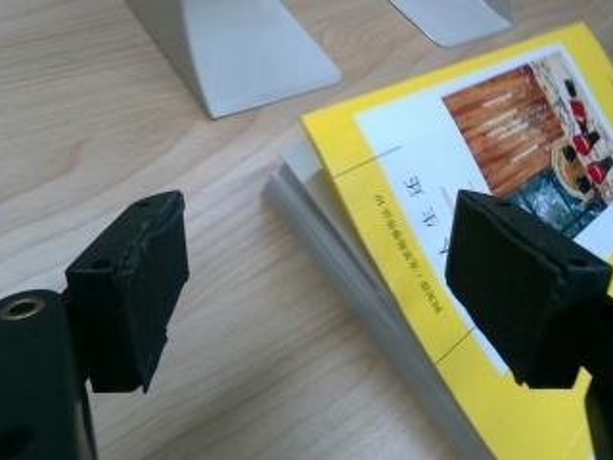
**Question:** What is the distance between the camera and the spot @ (234, 48)? Give it in inches. Answer in JSON.
**Answer:** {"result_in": 8.5}

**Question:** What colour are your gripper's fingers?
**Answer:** My gripper's fingers are black.

**Question:** From the camera's point of view, which is nearer: the spot at (558, 54) or the spot at (489, 81)? Answer in JSON.
**Answer:** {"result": "spot at (489, 81)"}

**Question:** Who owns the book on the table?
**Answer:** I can't tell from the photo.

**Question:** depth check: the book @ (499, 181) beyond the spot at (560, 60)? Answer in JSON.
**Answer:** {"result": false}

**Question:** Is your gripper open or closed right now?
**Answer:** It's open.

